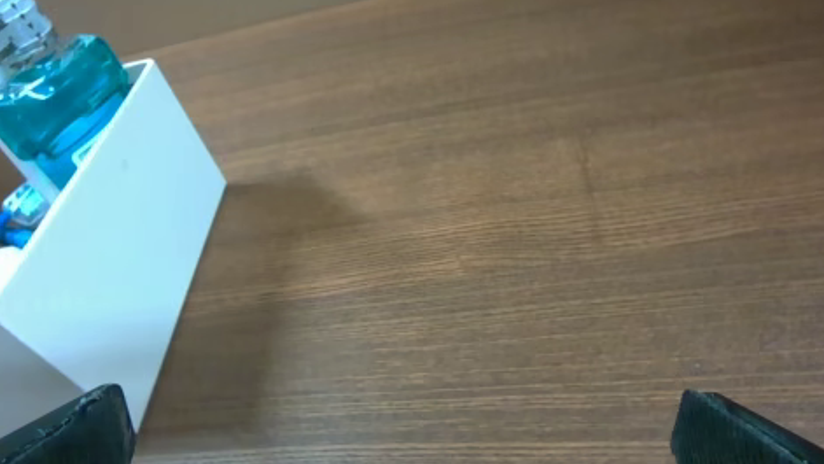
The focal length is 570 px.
I need the distance from the fingertips to the bottle at x=51, y=105.
1) 45.0 cm 2) 27.1 cm
2
